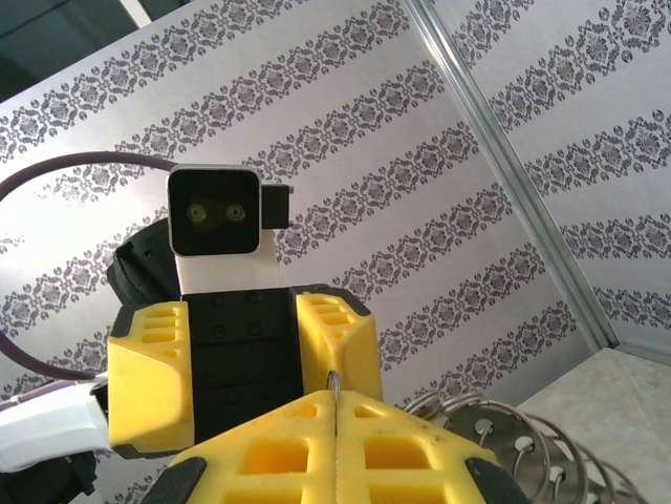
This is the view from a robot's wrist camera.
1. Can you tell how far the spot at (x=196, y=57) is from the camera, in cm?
About 74.3 cm
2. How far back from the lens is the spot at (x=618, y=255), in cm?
About 67.4 cm
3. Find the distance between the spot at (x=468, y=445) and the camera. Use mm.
About 67 mm
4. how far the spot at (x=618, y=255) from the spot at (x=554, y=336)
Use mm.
About 218 mm
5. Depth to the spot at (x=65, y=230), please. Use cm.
About 72.7 cm
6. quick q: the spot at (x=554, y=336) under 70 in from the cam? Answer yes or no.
Yes
